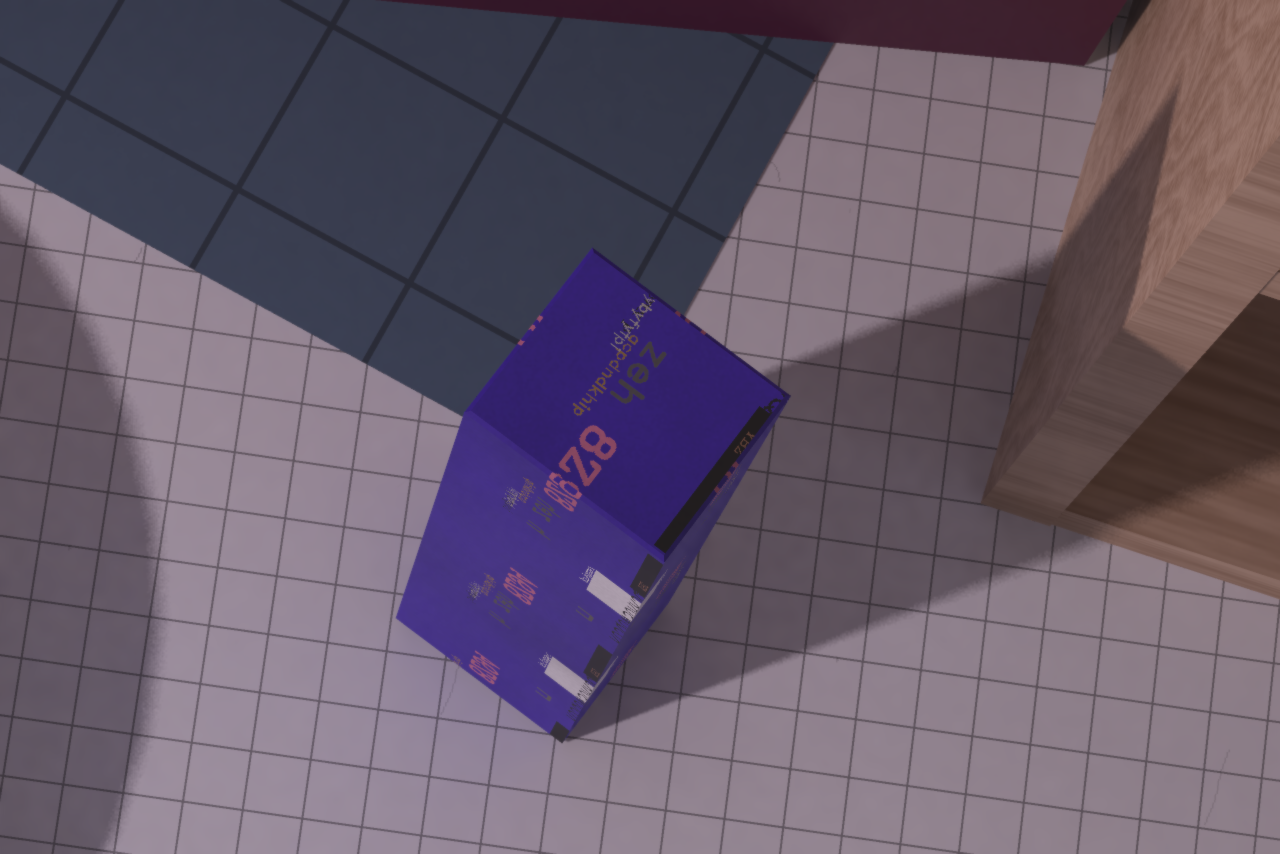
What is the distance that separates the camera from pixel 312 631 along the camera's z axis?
3.711 feet

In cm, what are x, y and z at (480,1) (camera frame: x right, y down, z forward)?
(-3.4, -9.0, 115.7)

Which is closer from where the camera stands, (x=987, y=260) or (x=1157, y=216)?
(x=1157, y=216)

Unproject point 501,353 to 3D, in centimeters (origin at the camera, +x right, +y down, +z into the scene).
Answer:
(-2.9, -1.5, 114.8)

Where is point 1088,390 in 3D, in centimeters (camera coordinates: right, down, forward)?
(8.5, -0.7, 104.4)

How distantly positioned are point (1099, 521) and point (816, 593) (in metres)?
0.061

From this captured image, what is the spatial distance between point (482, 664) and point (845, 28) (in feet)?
0.519

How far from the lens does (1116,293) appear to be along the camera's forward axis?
1027mm

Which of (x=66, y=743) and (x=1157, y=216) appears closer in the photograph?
(x=1157, y=216)

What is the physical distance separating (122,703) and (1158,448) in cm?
22.0

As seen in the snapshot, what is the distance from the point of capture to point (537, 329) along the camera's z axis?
94.7 centimetres

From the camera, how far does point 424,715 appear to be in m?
1.130

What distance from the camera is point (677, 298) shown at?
1154mm

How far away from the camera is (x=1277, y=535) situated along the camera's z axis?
3.744 feet

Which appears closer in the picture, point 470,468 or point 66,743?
point 470,468

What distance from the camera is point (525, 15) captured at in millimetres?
1164

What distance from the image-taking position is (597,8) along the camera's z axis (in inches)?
45.54

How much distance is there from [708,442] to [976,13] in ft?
0.733

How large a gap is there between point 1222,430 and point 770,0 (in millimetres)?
130

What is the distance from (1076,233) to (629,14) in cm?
10.6

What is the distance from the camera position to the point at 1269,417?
114.6cm
